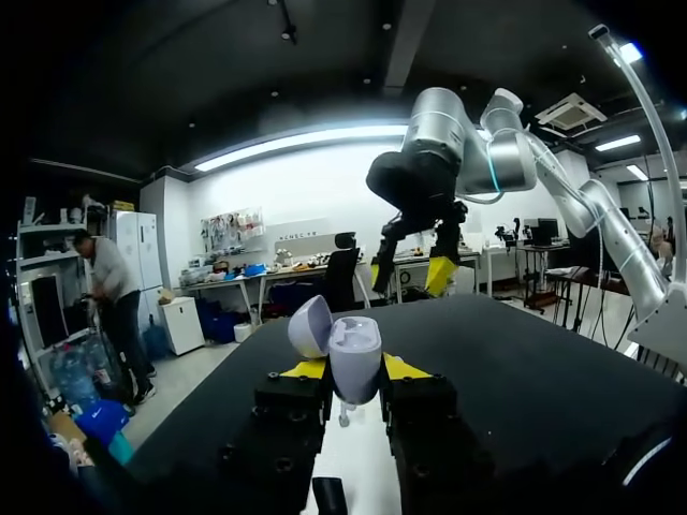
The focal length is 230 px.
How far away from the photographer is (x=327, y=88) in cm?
228.1

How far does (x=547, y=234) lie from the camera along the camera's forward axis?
208.1cm

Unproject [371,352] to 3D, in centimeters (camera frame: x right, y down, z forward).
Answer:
(0.5, 3.4, 9.0)

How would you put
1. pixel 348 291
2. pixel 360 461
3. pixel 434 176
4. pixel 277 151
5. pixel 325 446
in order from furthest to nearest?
pixel 277 151 → pixel 348 291 → pixel 434 176 → pixel 325 446 → pixel 360 461

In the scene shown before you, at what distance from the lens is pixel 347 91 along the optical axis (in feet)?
7.67

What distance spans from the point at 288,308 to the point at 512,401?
8.388 ft

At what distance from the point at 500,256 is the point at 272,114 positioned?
13.297ft

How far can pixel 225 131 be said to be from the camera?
2.40 m

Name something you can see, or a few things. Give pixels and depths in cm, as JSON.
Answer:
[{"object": "case", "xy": [354, 359], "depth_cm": 8.8}]

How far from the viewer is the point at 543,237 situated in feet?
6.88

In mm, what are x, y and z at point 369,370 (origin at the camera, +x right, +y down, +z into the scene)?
(5, 44, 92)

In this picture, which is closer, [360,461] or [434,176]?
[360,461]

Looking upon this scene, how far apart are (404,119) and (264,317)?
10.232 ft

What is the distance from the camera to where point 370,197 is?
302.4 centimetres

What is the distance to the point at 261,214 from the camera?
3.02 m

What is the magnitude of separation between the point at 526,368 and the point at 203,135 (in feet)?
13.13

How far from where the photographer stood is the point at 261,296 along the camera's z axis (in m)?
2.64

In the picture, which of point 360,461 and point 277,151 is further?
point 277,151
